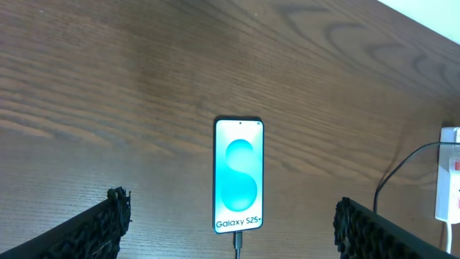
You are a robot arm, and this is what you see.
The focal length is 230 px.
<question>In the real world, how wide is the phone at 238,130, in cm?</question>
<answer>7.5 cm</answer>
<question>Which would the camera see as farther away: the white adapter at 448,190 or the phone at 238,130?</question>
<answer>the white adapter</answer>
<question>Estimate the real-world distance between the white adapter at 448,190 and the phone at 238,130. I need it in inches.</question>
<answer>19.6 in</answer>
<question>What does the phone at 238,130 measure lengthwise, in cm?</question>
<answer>16.1 cm</answer>
